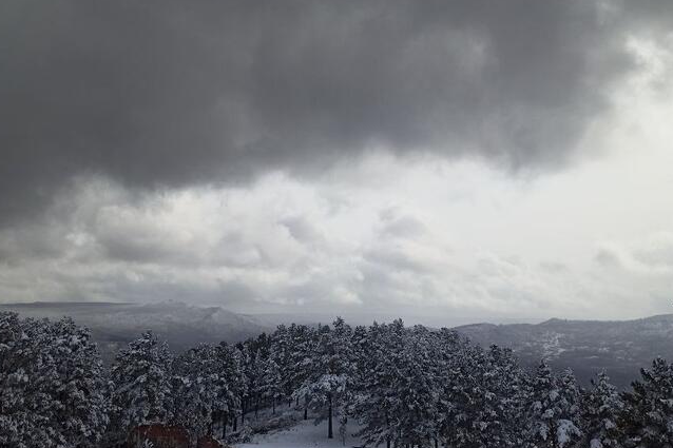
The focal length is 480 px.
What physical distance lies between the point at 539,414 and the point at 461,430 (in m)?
7.15

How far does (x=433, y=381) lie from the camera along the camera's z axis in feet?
162

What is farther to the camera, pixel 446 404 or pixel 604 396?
pixel 446 404

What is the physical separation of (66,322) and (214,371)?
27832 mm

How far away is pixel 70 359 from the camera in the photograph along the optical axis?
1589 inches

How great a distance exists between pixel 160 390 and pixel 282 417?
103 ft

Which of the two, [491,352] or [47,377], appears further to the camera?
[491,352]

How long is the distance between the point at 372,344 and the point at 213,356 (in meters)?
23.7

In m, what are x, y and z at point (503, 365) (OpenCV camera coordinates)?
(24.27, 20.55, 70.25)

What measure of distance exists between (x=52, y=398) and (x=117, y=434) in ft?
49.7

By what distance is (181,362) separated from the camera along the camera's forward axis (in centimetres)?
7685

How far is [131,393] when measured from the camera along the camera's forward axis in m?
50.1

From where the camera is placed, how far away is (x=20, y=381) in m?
33.5

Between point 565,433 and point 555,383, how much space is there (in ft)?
13.2

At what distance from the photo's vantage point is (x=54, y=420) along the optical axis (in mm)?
38491

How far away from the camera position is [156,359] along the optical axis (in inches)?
2108

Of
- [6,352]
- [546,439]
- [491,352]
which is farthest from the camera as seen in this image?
[491,352]

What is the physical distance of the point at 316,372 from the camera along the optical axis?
63885 mm

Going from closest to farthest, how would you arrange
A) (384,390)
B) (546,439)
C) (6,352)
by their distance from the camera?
1. (6,352)
2. (546,439)
3. (384,390)

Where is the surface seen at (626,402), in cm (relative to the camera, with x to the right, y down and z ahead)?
(1644, 1013, 2758)

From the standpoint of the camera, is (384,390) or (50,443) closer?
(50,443)

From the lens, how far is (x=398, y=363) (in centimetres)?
4970

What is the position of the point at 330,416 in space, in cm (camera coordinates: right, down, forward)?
(-77, 2467, 6143)
